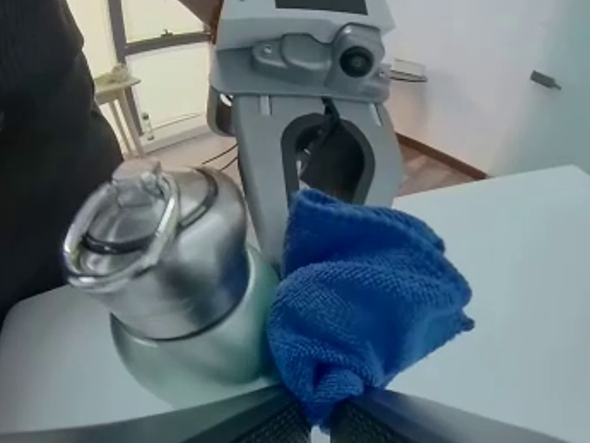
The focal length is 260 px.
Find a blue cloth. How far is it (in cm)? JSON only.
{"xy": [370, 293], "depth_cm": 9.5}
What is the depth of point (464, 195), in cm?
35.9
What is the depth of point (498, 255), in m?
0.27
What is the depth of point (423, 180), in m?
2.13
